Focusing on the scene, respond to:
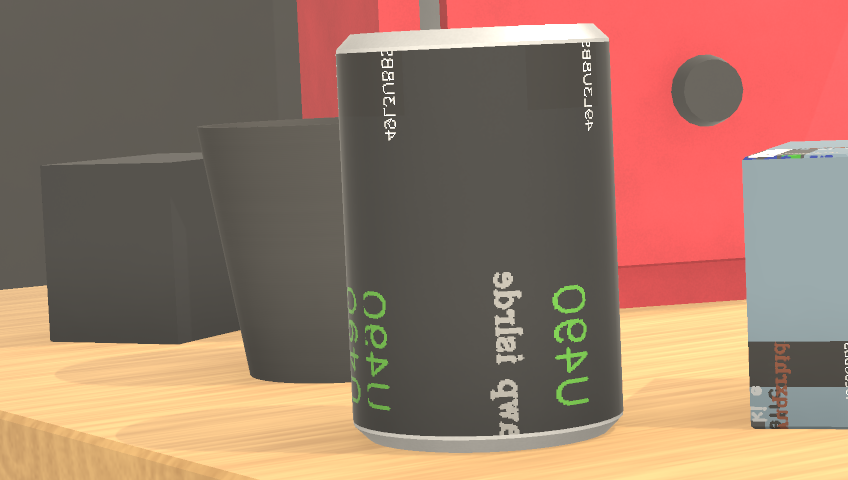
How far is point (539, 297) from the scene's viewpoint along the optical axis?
583 mm

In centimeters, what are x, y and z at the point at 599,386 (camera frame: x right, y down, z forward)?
(4.6, 3.9, 59.6)

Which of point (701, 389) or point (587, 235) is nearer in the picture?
point (587, 235)

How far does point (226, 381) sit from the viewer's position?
0.743m

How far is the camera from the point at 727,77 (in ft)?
2.833

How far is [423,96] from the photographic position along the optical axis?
579 mm

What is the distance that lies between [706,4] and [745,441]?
33.6cm

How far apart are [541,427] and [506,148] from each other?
7.3cm

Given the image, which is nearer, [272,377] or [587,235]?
[587,235]

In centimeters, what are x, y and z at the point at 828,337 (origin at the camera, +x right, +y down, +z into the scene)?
(10.7, 2.6, 59.7)

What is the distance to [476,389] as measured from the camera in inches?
22.93

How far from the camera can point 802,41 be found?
2.951 feet

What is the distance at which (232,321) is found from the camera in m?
0.881

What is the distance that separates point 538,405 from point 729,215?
33.0 centimetres

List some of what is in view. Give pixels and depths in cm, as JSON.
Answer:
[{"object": "can", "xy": [480, 236], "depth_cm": 57.9}]

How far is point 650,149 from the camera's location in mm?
888

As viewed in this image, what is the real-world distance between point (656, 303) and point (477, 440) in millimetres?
332

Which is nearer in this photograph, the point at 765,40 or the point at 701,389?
the point at 701,389
